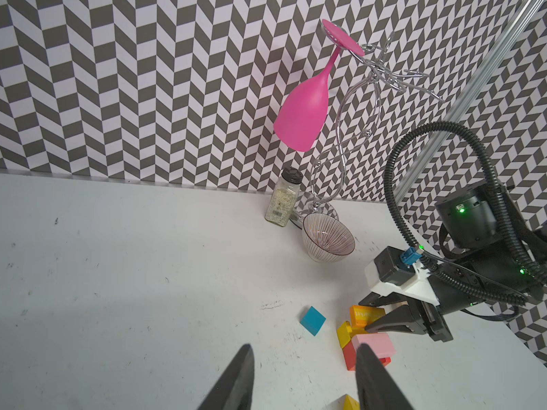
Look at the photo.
the spice jar located at (282, 201) observed depth (cm) = 47.7
foreground pick, the yellow block located at (343, 331) vs the pink goblet located at (302, 113) = yellow block
line length the pink goblet located at (302, 113) to the spice jar located at (282, 201) (cm) = 16.1
the surface at (46, 80) z distance from camera (cm) = 38.4
the surface at (245, 231)-the surface at (212, 310) closer to camera = surface at (212, 310)
closest to lens, the surface at (46, 177) or the surface at (437, 297) = surface at (437, 297)
range to the surface at (246, 80) (cm) = 46.7
